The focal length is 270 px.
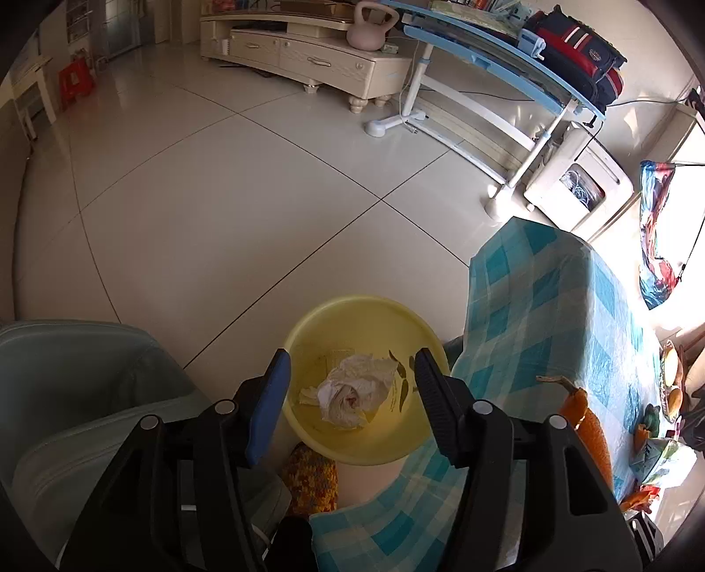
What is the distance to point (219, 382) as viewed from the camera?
0.484 m

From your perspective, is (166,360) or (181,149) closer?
(166,360)

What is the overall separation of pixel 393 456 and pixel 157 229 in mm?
780

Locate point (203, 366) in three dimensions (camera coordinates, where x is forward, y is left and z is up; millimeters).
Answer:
(490, 309, -170)

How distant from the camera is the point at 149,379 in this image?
0.342 metres

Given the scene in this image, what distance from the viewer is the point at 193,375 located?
0.475m

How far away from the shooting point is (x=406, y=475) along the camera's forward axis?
1.042ft

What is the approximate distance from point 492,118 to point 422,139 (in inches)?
13.28

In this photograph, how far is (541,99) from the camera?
0.487 meters

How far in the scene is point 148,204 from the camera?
64.8 cm

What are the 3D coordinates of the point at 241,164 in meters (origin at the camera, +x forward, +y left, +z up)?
(0.783, 0.361, 0.400)

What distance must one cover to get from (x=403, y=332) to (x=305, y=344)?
0.469 ft

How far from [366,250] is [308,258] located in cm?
15.4

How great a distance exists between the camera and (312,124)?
0.960 m

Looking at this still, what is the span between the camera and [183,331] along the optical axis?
1.689 ft

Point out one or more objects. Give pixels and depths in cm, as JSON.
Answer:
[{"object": "yellow bin", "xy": [309, 326], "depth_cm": 33.2}]

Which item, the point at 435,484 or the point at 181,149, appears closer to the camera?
the point at 435,484

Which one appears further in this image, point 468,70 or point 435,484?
point 468,70
